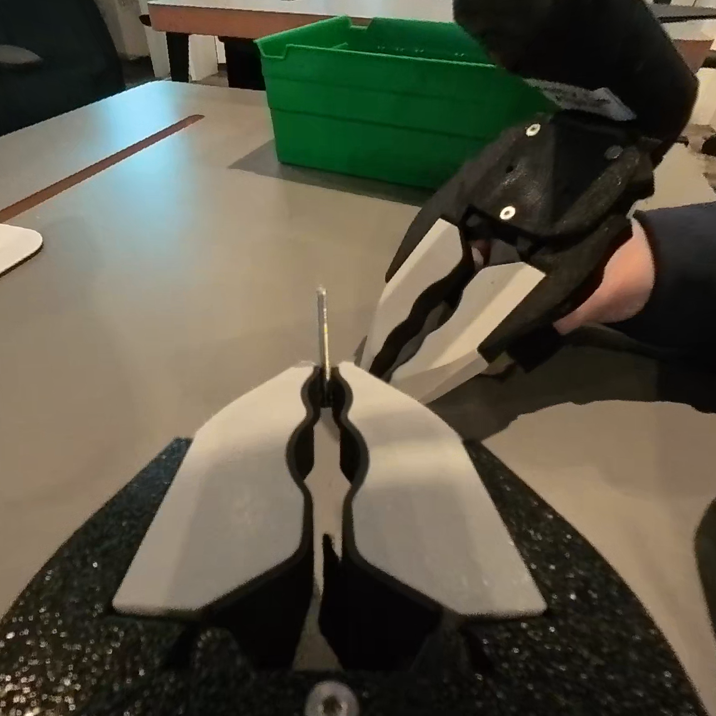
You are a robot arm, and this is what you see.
the thin silver screw near 321,333 z distance from camera (cm) ... 14.1
Euclidean distance the thin silver screw near 321,333 to the green bin near 371,107 (cm) ... 34.8
the surface at 381,581 depth (cm) ... 6.6
more distant of the green bin near 371,107 / the surface at 299,642 ... green bin near 371,107
sensor-to-surface at 199,171 distance (cm) ... 46.7
farther one between the surface at 57,424 and the surface at 265,576 ... surface at 57,424
the surface at 173,174 z-depth (cm) ... 45.6
